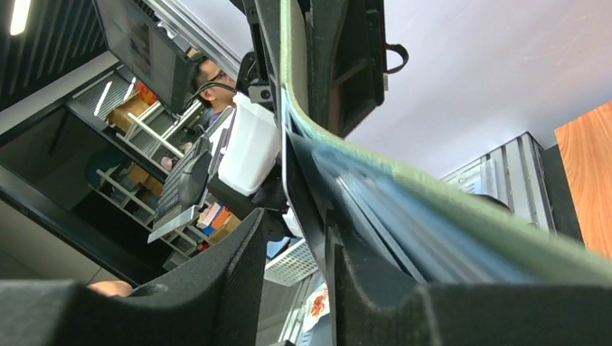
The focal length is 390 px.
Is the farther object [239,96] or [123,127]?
[123,127]

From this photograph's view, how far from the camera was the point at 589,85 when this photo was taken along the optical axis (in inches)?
22.23

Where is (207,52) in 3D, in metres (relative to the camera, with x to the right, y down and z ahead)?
(-0.179, -0.219, 0.707)

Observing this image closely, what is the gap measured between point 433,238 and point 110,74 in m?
5.01

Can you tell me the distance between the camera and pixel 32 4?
10.047 ft

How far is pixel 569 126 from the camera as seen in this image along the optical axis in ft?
1.88

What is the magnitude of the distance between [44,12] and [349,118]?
3.98 metres

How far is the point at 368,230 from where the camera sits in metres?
0.12

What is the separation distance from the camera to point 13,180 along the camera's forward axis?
145.90 inches

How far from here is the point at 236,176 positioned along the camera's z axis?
18.74 inches

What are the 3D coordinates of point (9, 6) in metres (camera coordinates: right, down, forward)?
(-2.213, -1.243, 2.900)

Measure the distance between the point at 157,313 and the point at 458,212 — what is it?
0.08 metres

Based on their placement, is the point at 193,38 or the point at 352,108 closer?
the point at 352,108

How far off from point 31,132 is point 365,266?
15.978ft

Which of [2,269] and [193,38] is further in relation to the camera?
[2,269]

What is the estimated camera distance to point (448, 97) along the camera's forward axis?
25.63 inches

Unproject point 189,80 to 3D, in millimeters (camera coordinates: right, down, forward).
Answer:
(-193, -153, 646)

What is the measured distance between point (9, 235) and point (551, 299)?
185.99 inches

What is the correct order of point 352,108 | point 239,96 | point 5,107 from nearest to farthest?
point 352,108, point 239,96, point 5,107

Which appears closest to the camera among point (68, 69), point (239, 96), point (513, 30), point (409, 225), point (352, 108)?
point (409, 225)

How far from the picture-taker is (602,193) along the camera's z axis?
1.491ft

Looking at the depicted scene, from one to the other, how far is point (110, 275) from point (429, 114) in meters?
4.06

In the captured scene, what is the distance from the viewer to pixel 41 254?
3.82 metres
